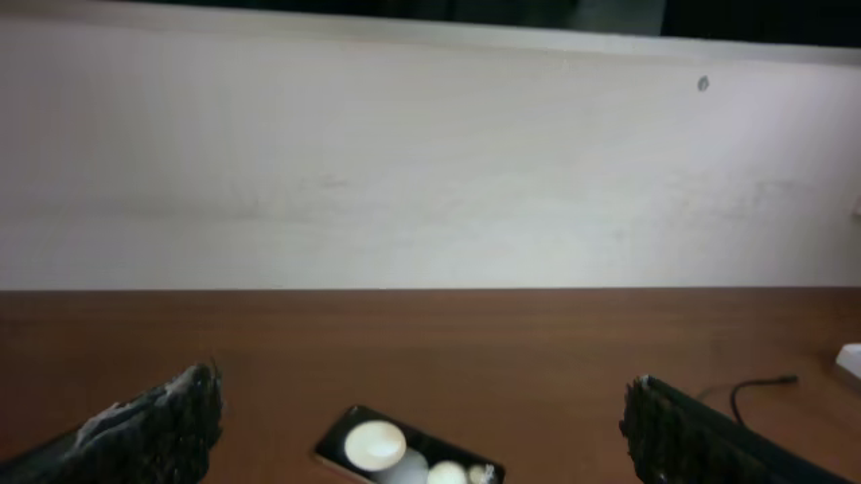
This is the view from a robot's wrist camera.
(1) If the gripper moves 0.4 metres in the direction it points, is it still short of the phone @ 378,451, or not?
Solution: No.
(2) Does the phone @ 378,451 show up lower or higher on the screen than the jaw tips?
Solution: Lower.
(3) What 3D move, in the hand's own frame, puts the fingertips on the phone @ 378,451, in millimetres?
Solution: left 48, down 276, forward 204
